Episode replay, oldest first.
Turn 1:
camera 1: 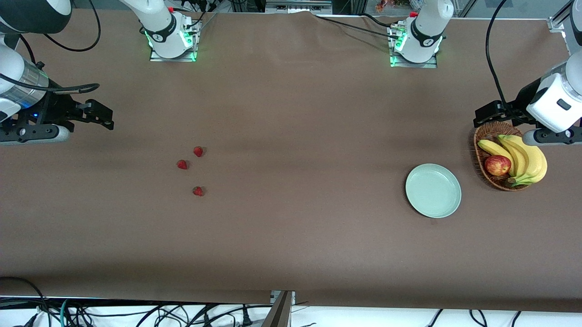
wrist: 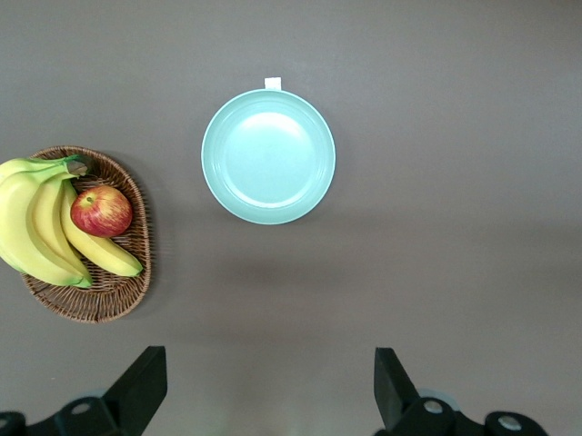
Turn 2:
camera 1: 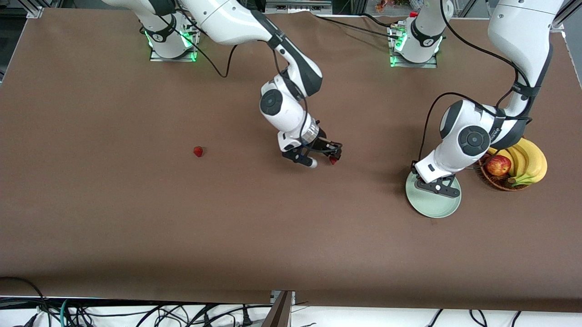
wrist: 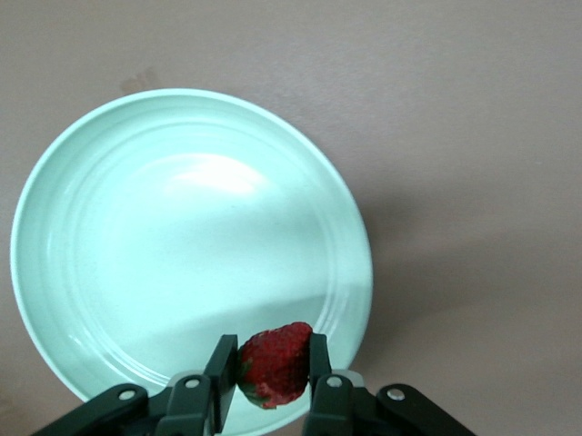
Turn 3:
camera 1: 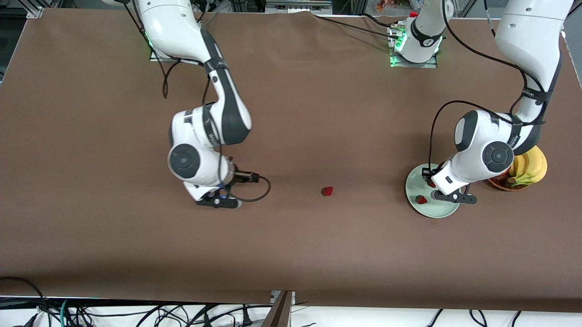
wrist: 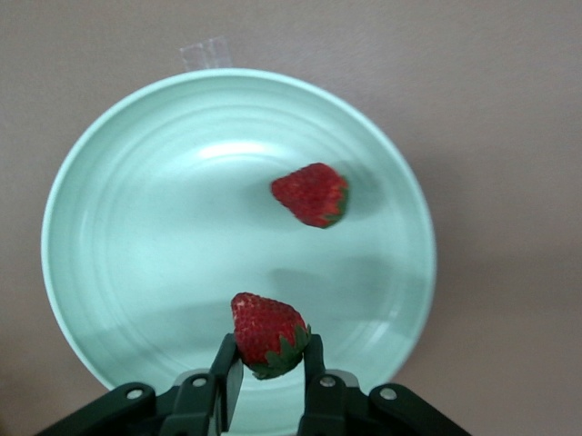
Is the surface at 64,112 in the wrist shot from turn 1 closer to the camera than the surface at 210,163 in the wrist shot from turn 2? no
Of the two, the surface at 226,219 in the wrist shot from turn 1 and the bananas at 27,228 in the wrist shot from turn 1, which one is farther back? surface at 226,219 in the wrist shot from turn 1
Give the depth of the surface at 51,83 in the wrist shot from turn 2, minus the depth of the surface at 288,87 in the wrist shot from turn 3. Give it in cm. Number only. 4.3
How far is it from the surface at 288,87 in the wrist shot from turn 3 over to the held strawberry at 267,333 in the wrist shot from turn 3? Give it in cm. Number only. 10.9
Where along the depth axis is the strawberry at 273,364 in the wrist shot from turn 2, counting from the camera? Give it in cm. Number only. 14.0
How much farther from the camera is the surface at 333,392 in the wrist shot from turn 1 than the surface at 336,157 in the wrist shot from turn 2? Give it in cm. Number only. 43.6
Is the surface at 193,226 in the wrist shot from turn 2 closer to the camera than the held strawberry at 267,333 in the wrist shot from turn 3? no
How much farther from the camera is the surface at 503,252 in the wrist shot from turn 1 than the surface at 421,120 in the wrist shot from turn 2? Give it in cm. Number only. 38.9
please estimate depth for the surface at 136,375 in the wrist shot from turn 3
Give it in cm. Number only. 19.9
